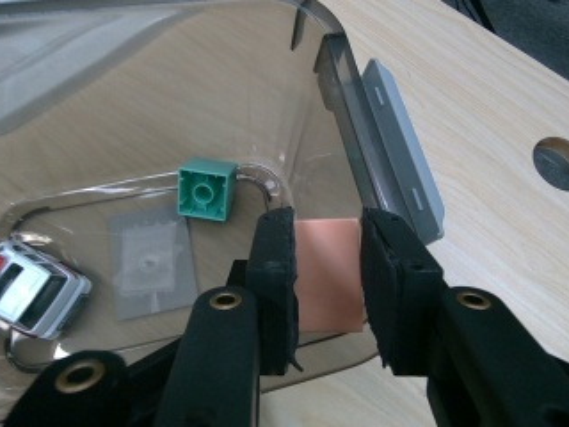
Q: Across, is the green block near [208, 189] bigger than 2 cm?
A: yes
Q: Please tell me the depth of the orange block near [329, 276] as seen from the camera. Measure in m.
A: The orange block near [329, 276] has a depth from the camera of 0.108 m.
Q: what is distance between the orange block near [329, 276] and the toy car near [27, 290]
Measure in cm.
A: The distance from the orange block near [329, 276] to the toy car near [27, 290] is 17.5 cm.
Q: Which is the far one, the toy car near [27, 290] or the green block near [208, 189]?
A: As for the toy car near [27, 290] and the green block near [208, 189], the farther away is the green block.
